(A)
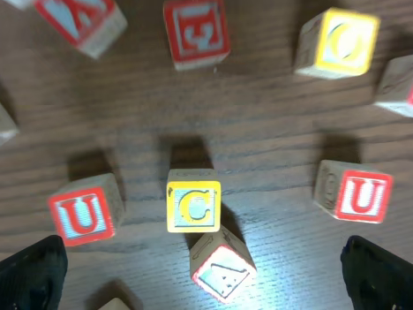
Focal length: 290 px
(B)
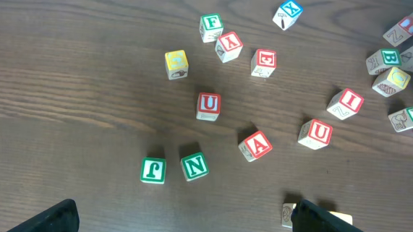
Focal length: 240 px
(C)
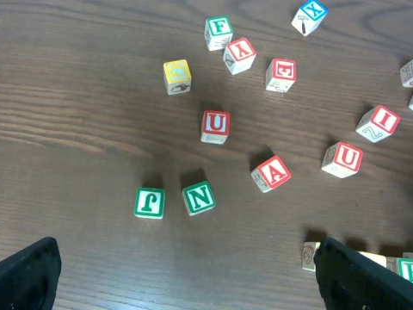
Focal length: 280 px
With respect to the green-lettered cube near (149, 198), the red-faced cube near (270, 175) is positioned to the right in the frame.
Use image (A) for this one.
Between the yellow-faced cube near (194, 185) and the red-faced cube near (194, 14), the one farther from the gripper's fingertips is the red-faced cube.
